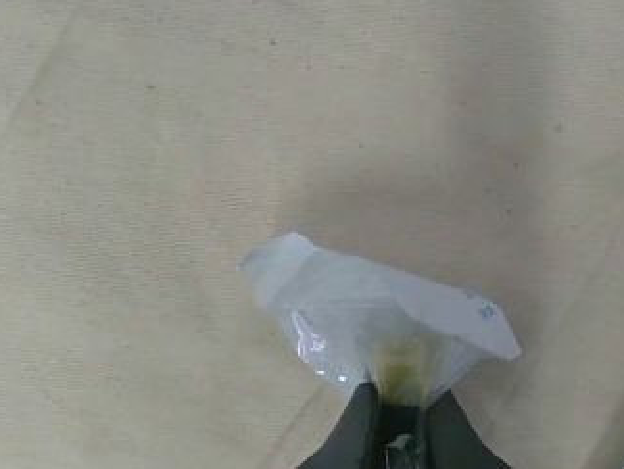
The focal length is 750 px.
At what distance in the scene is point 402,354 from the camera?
140 mm

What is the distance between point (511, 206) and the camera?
0.429 ft

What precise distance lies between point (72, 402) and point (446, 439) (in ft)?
0.276

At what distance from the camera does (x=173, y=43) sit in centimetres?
13.0

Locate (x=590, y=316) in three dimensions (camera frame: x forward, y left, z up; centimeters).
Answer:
(13.5, -5.3, -1.5)

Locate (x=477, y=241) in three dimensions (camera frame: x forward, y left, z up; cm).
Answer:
(13.4, -3.0, -0.1)

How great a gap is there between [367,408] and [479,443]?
0.026m

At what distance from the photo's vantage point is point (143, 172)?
0.454 feet

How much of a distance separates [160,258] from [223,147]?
25 millimetres

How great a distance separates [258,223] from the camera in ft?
0.455

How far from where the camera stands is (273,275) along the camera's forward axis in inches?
5.56

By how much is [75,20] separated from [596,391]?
11.6 centimetres

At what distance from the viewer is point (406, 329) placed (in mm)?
139

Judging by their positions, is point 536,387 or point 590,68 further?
point 536,387

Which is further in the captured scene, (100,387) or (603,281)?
(100,387)

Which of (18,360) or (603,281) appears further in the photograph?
(18,360)

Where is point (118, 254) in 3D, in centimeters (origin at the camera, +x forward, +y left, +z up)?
(14.4, 3.6, -0.4)

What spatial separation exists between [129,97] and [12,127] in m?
0.022

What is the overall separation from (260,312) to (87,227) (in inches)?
1.38

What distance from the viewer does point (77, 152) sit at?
0.139 metres

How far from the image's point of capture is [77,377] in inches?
6.10
